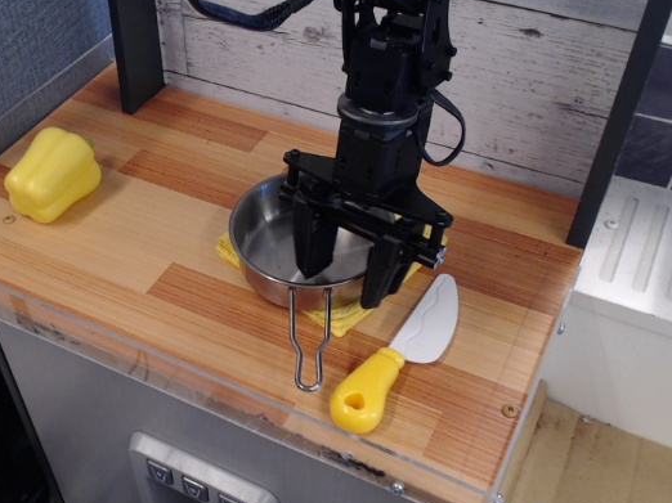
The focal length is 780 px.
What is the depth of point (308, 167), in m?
0.423
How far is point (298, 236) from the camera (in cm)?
43.9
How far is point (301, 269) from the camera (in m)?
0.450
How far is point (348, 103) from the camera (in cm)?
38.4
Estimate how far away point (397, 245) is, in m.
0.397
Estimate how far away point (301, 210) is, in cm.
42.9
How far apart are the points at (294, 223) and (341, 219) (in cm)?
2.8
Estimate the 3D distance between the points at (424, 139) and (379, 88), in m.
0.055
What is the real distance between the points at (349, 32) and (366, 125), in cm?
4.5
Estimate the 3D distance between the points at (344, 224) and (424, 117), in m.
0.070
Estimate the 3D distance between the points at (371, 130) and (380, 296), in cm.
9.1
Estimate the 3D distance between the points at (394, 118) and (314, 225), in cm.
8.3
